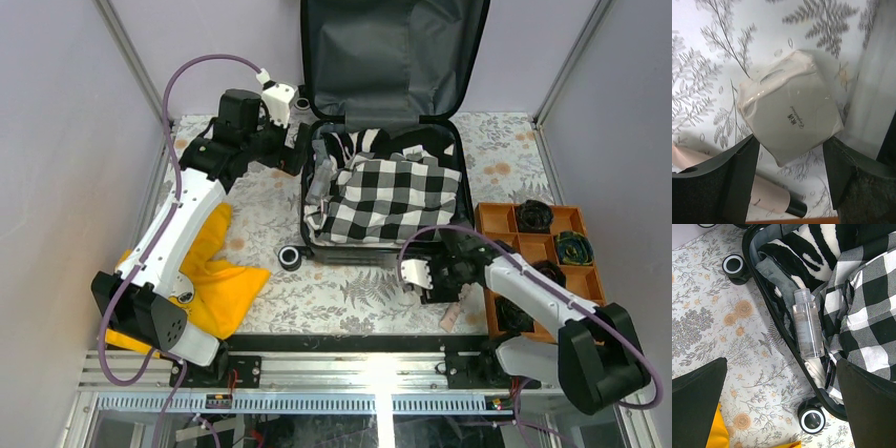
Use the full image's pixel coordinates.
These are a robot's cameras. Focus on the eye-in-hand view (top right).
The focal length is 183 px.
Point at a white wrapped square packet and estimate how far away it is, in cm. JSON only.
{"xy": [789, 112], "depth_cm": 11.6}
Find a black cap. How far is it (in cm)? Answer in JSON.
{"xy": [797, 207], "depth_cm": 19.5}
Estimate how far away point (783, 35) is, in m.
0.14
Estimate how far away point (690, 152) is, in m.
0.14
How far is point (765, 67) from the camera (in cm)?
14.7
